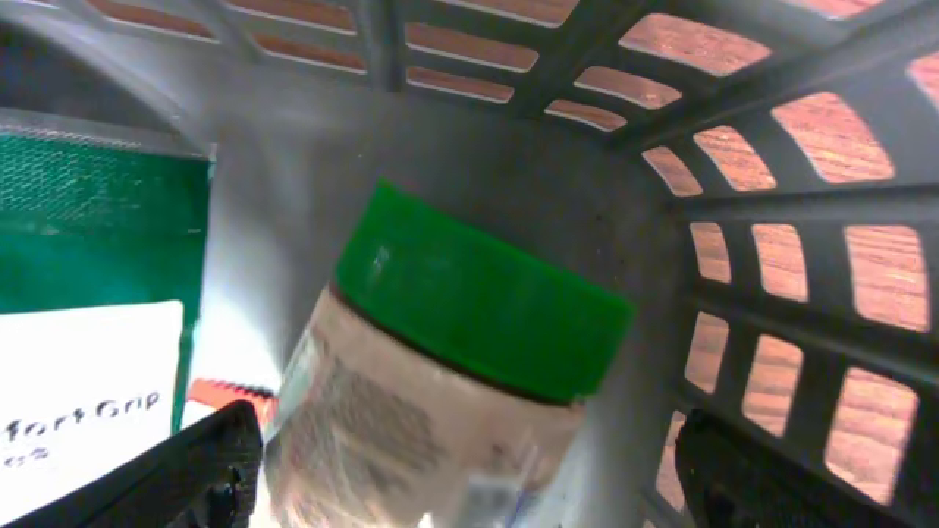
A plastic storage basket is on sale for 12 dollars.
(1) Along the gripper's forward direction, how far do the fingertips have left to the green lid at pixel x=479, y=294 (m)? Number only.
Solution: 0.005
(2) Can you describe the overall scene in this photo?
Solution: The view looks down into a dark plastic basket with slotted sides, with a reddish-brown surface showing through the gaps. Inside are a clear container with a colored cap, a green item with a white printed label, and a bit of something red and white. Dark gripper fingers are at the bottom edge.
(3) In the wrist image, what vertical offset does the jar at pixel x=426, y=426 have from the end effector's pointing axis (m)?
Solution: 0.008 up
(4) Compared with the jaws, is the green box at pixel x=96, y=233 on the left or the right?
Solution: left
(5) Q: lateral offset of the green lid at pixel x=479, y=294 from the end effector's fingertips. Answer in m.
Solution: 0.002 to the right
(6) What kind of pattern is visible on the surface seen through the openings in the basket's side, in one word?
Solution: Woodgrain
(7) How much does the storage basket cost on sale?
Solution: 12 dollars
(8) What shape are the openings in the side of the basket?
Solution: Rounded rectangles
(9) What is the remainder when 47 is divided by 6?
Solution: 5
